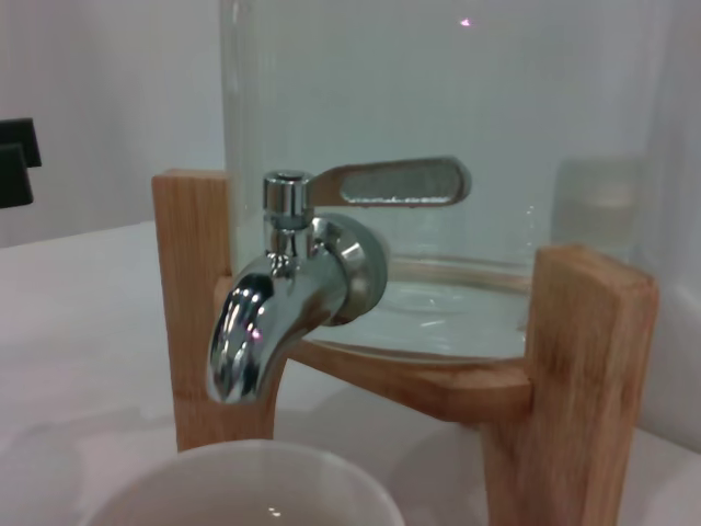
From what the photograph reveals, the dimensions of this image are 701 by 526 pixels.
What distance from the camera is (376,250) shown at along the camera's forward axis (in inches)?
7.84

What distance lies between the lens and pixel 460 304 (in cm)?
21.0

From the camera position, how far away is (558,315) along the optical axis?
185 millimetres

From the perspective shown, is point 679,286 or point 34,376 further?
point 34,376

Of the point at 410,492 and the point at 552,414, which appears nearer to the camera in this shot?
the point at 552,414

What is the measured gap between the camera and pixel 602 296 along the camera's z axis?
0.559ft

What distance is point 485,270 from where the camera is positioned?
0.208 metres

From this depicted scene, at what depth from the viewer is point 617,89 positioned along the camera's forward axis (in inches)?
8.93

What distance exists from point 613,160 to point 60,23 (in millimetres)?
723

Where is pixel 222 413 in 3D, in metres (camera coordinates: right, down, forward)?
(-0.061, 0.066, 0.298)

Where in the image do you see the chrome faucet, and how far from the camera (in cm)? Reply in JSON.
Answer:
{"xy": [278, 287], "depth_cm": 17.6}

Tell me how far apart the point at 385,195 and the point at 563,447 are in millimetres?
93

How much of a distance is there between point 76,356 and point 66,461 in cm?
11.8

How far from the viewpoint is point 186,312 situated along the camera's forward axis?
11.10 inches

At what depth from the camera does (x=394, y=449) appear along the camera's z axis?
347 mm

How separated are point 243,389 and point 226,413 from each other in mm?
140

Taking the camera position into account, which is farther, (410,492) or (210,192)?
(410,492)

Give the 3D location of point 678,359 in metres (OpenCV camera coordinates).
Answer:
(0.167, 0.049, 0.348)
